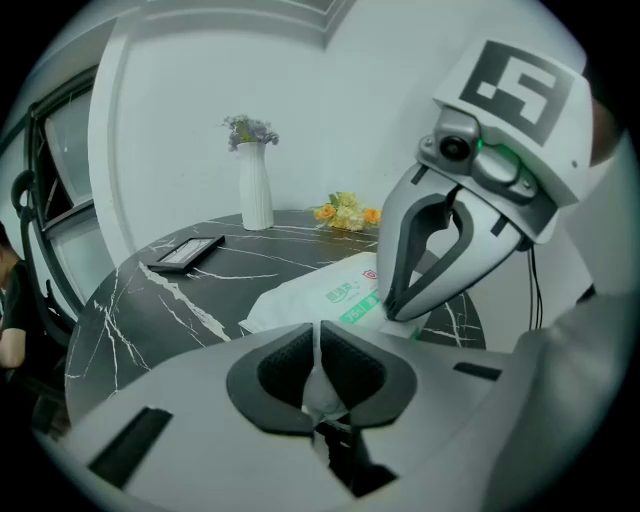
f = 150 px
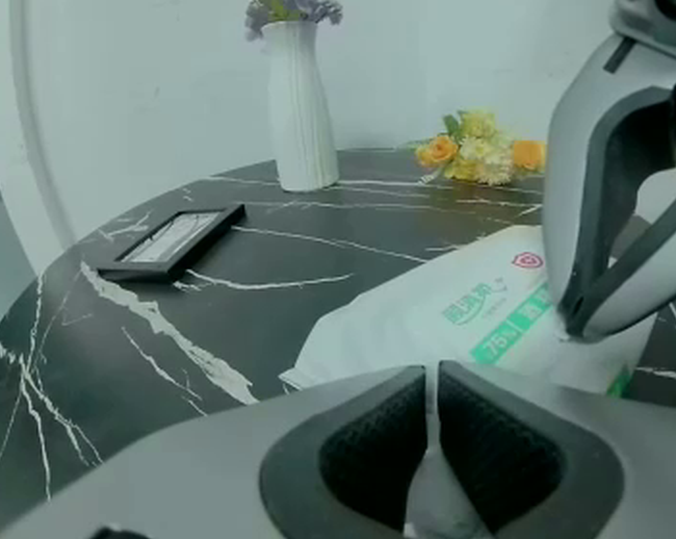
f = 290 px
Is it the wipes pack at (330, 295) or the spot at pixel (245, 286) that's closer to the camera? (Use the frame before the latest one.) the wipes pack at (330, 295)
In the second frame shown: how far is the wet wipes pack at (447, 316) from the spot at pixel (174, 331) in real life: 20.0 cm
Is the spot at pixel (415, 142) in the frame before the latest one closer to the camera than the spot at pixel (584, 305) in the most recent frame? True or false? false
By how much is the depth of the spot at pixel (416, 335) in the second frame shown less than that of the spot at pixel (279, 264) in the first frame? 14.3 cm
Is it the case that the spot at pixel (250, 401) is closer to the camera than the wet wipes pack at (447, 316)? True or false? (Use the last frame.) false
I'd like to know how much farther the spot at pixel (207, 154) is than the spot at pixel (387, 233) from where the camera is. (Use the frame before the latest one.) 33.5 cm
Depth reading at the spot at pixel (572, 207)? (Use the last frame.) 7.7 cm
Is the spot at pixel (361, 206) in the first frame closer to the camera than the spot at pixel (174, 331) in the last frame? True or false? false
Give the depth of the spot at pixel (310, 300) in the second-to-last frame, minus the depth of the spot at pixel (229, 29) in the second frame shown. -37.3 cm
